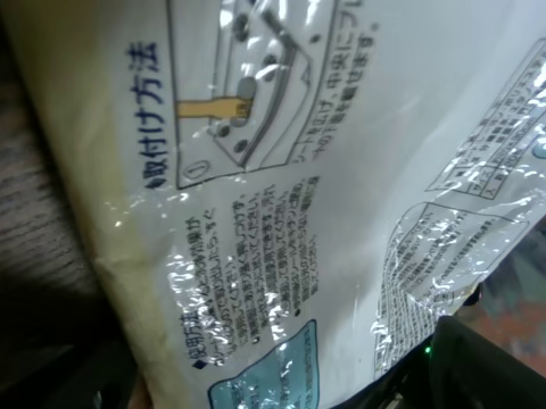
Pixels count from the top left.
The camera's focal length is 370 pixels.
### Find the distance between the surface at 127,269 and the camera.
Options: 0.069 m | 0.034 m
0.069 m

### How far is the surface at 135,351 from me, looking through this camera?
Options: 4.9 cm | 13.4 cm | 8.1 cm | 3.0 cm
8.1 cm

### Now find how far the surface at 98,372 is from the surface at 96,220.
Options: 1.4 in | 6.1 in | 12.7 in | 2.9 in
1.4 in

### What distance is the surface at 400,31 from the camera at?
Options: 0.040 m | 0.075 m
0.075 m

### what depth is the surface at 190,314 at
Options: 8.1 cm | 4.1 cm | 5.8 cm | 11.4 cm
8.1 cm

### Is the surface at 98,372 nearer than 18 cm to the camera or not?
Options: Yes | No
Yes

